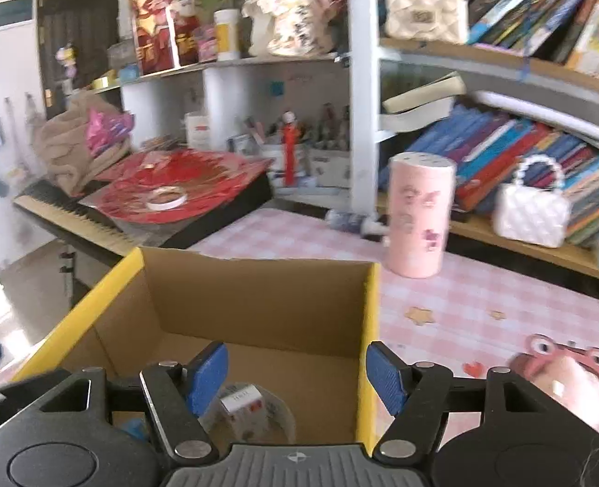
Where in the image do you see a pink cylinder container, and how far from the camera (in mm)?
[419,216], 429 mm

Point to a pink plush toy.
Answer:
[573,380]

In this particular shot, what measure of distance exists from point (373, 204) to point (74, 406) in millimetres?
575

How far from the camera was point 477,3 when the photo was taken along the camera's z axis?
39.3cm

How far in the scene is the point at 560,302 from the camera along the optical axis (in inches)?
15.79

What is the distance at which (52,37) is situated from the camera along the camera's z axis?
1467 millimetres

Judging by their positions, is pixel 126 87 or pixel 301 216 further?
pixel 126 87

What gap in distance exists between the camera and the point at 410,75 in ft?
1.968

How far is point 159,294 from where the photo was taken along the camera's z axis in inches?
13.72

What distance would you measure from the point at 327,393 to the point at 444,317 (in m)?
0.184

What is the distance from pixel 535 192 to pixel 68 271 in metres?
1.447

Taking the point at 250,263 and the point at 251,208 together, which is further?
the point at 251,208

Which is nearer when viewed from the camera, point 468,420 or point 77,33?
point 468,420

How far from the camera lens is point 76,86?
1.491 metres

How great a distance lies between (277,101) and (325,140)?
0.251 m

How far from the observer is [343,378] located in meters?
0.320

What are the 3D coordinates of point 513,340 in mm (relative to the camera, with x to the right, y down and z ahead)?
(258, 112, 349)

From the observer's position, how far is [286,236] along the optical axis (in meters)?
0.594

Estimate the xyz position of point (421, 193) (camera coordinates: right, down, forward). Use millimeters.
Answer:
(152, -64, 415)
